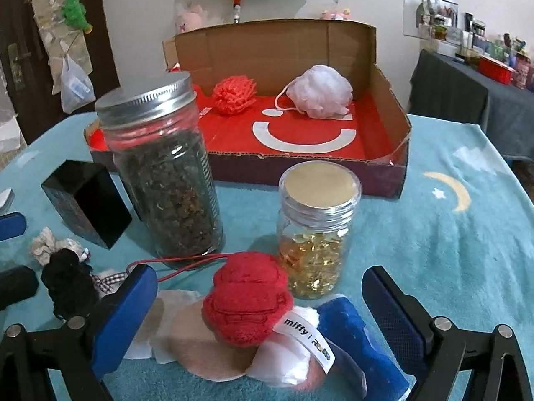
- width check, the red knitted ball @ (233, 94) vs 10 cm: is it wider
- nope
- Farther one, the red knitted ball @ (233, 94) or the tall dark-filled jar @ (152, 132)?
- the red knitted ball
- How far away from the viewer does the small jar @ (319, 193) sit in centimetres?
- 11.5 cm
